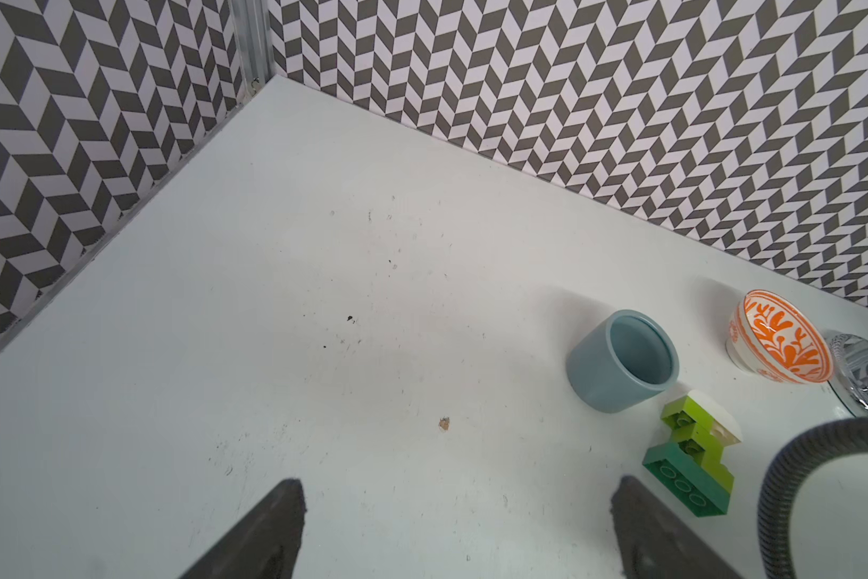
distance left right from fingers to the grey-blue cup?
(A) left by 6.1 in
(B) right by 6.1 in
B
Depth estimate for the grey-blue cup, please.
(A) 12.6 in
(B) 4.6 in
(C) 2.8 in
(D) 7.6 in
A
